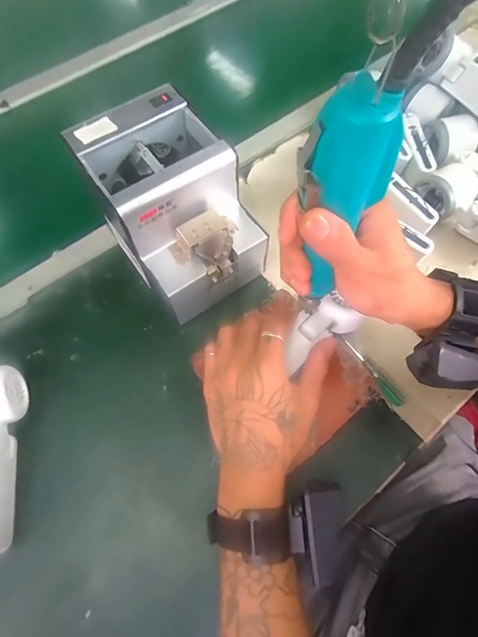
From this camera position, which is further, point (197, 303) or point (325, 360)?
point (197, 303)

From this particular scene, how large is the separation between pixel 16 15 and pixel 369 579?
1.66 meters

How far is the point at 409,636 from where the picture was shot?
32.6 centimetres

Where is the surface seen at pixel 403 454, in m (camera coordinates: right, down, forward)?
(0.164, 0.136, 0.362)

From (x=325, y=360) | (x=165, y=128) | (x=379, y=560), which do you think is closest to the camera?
(x=325, y=360)

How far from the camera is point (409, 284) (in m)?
0.26

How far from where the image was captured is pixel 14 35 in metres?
1.15

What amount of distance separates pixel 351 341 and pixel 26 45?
4.789ft

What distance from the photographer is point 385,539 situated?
43.5cm

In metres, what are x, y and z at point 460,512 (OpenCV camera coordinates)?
(0.259, 0.226, 0.422)

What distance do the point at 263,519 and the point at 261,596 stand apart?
0.05 m

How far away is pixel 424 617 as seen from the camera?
0.34 metres

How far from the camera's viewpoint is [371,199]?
214mm

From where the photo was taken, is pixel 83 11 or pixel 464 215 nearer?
pixel 464 215

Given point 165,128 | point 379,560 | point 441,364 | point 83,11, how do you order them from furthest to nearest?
point 83,11, point 379,560, point 165,128, point 441,364

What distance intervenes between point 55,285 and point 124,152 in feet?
0.59

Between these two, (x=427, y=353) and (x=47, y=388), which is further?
(x=47, y=388)

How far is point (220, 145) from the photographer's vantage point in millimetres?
332

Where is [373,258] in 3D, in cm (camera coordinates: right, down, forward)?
(8.9, -3.9, 23.8)

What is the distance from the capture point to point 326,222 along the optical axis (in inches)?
8.34

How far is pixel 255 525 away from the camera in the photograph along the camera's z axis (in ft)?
0.88

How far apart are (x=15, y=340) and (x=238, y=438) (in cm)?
28.4

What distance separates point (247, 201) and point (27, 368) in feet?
1.10
